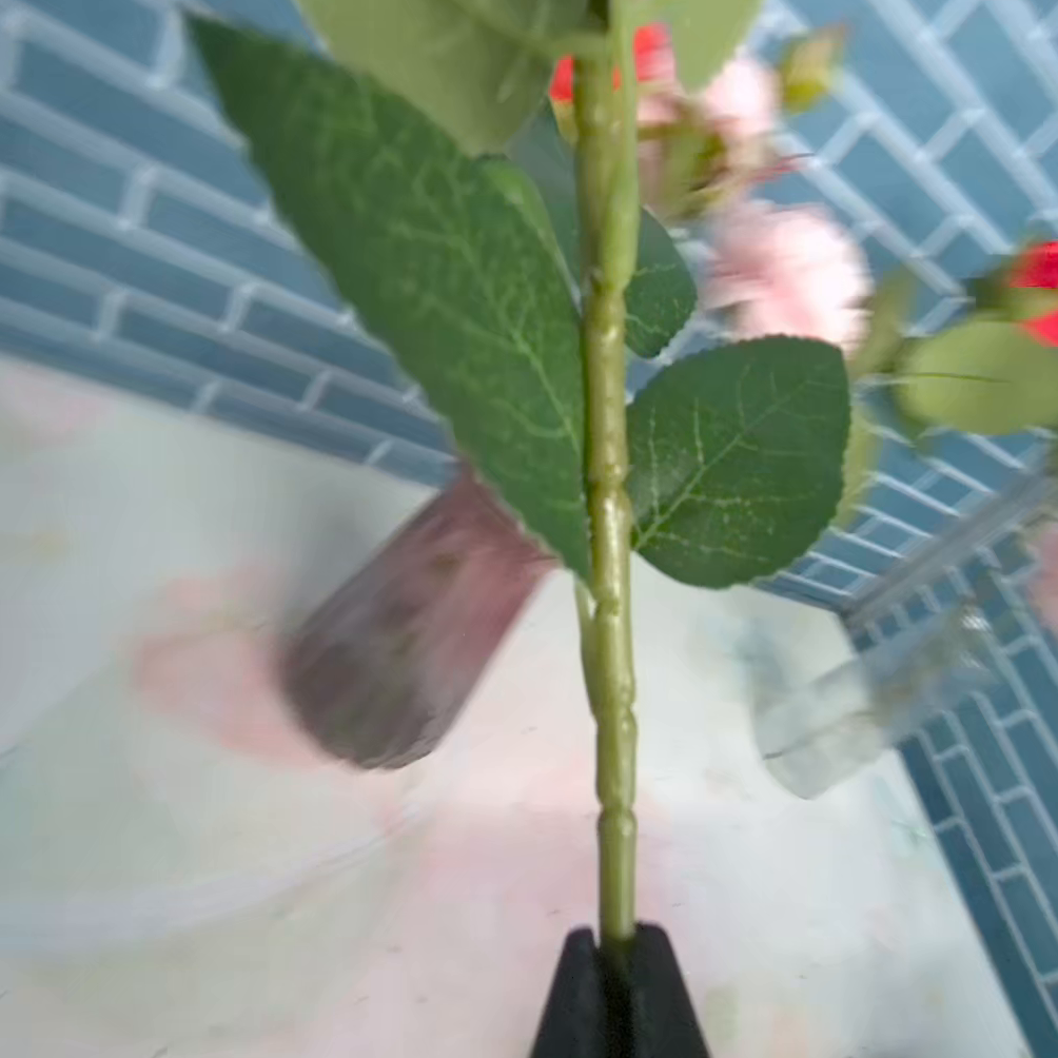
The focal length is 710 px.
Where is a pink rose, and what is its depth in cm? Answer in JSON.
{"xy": [789, 276], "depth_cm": 29.6}
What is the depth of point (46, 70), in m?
0.345
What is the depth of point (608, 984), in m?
0.083
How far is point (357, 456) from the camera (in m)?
0.559
